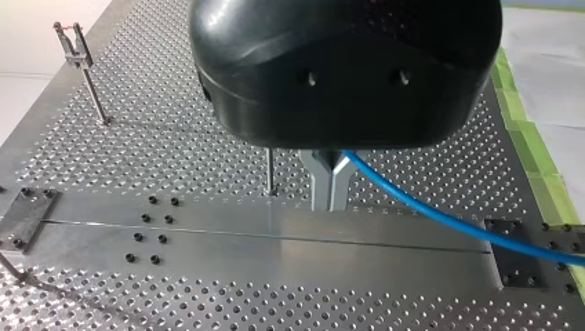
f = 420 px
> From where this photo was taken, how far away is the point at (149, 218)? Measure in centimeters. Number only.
55.4
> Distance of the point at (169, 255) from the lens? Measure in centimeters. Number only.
51.8
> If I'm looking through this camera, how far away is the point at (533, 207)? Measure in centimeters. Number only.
58.5
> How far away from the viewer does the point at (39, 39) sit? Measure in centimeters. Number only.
174.6
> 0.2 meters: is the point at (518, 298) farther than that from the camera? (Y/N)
Y.
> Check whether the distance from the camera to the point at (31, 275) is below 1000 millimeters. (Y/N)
Y.
